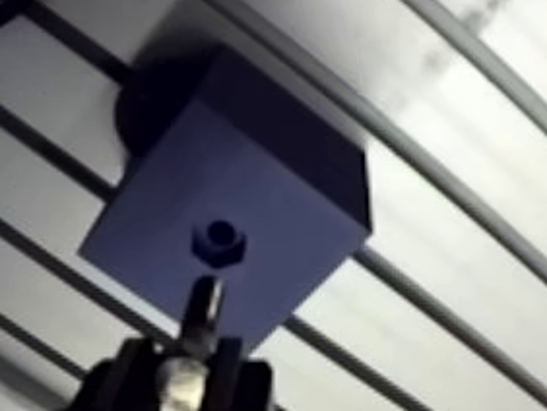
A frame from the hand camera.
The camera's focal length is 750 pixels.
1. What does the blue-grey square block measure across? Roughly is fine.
74 mm
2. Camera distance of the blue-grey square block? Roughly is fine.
236 mm
